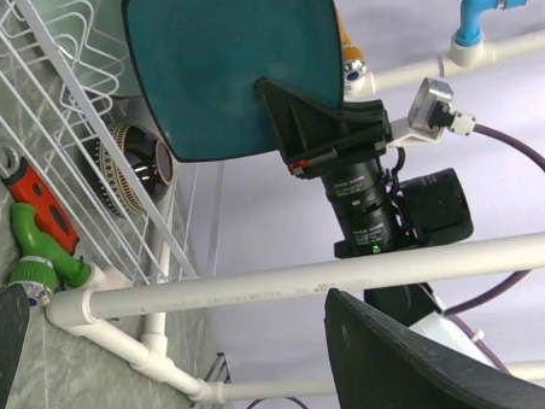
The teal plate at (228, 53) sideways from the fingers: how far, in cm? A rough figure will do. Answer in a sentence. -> Relative to the jaws, the side-to-side position of the teal plate at (228, 53) is 3 cm right.
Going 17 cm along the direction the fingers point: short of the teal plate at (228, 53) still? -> yes
